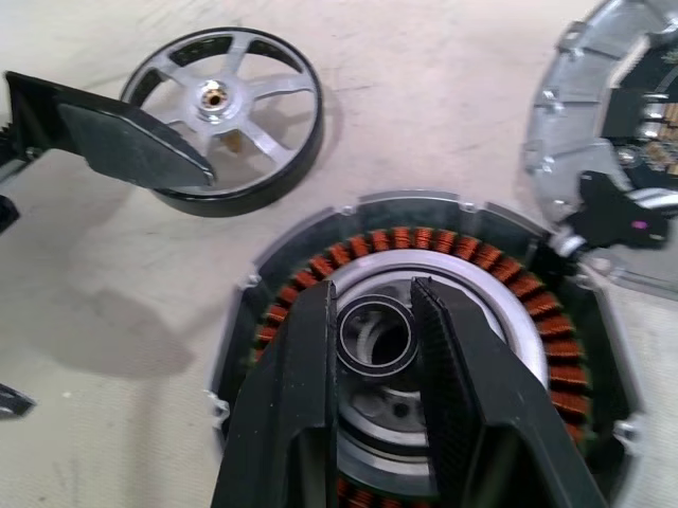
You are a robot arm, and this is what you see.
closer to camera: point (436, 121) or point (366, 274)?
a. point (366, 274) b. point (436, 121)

a

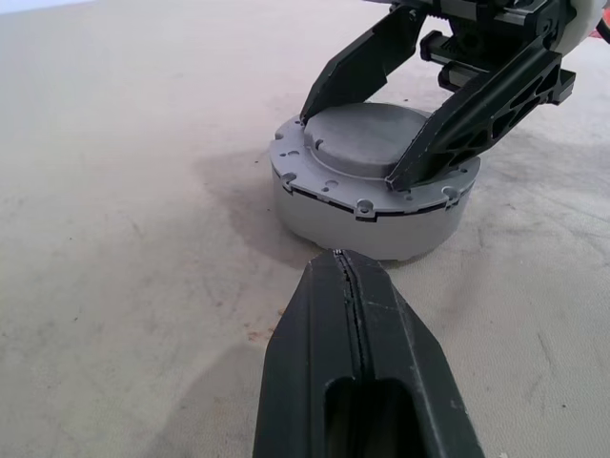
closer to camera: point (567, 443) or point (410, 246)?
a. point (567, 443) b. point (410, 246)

a

